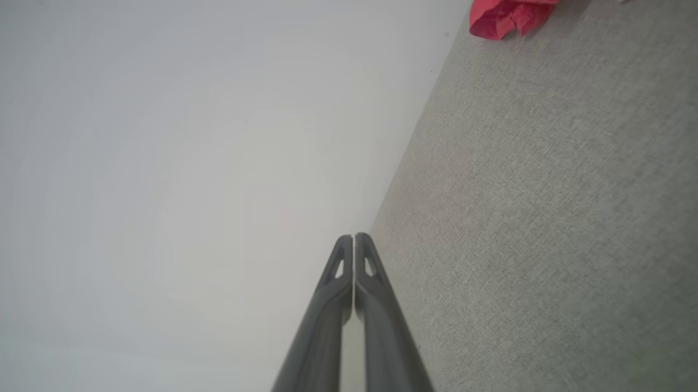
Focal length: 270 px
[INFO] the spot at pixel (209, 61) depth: 17 inches.
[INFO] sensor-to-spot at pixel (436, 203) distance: 10 inches.
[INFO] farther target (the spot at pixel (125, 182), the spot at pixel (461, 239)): The spot at pixel (125, 182).
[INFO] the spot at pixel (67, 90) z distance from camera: 17 inches.
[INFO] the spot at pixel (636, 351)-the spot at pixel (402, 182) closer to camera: The spot at pixel (636, 351).
